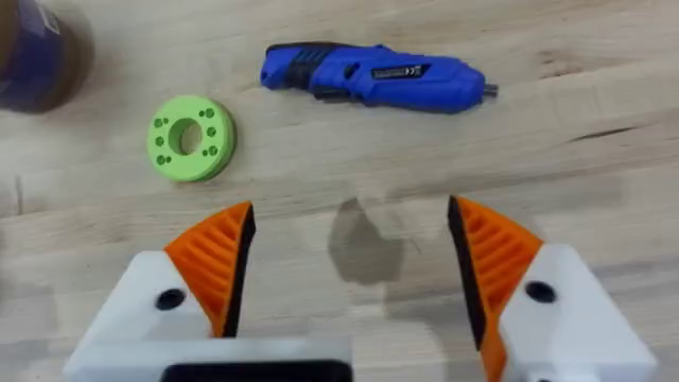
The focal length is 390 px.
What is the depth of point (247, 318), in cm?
37.9
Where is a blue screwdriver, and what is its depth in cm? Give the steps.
Pixel: (373, 75)
Edges: (263, 64), (498, 87)
Size in pixels = √((498 - 263)² + (87 - 64)²) = 236 px
Real size ≈ 21.7 cm
Distance from the camera = focal length × real size / size in pixels = 390 × 21.7 / 236 = 35.9 cm
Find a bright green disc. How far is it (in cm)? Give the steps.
Pixel: (187, 110)
Edges: (148, 138), (234, 138)
Size in pixels = 234 - 148 = 86 px
Real size ≈ 9.0 cm
Distance from the camera = focal length × real size / size in pixels = 390 × 9.0 / 86 = 40.8 cm
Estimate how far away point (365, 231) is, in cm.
36.7
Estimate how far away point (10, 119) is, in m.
0.45
